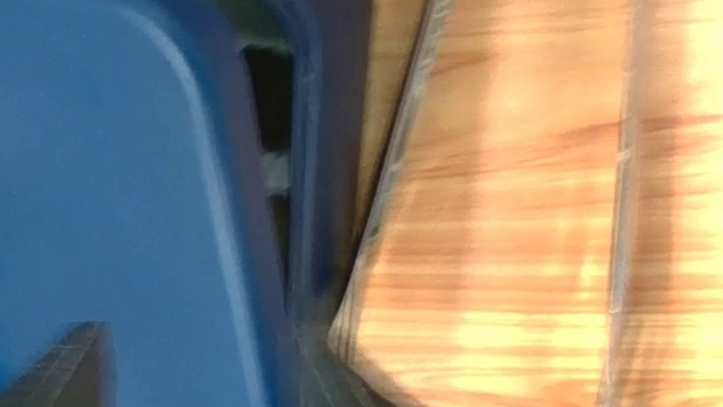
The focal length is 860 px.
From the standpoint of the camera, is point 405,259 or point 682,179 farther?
point 405,259

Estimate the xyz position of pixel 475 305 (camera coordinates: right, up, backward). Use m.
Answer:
(0.035, -0.033, -0.285)

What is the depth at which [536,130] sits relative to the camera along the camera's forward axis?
0.844 feet

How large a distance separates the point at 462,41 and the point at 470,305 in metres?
0.085

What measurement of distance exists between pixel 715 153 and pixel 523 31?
0.060m

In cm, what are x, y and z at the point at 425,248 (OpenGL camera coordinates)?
(1.9, -1.5, -28.2)

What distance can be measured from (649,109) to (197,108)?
131mm

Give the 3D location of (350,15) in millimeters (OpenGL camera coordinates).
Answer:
(-4, 50, -232)

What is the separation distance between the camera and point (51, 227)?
0.227 meters

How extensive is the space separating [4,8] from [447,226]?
0.489 feet

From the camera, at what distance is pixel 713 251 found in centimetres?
25.8

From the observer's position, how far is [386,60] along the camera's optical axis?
0.261 metres

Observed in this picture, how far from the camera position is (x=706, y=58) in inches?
9.37

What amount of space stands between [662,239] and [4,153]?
18.6 cm

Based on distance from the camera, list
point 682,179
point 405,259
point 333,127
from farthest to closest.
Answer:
point 405,259 → point 682,179 → point 333,127

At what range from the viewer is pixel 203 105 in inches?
6.86

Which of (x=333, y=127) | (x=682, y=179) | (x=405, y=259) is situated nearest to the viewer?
(x=333, y=127)

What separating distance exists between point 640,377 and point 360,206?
3.94 inches

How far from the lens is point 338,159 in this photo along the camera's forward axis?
0.243 metres

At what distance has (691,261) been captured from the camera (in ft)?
0.854

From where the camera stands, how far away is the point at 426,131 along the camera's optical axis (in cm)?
26.6
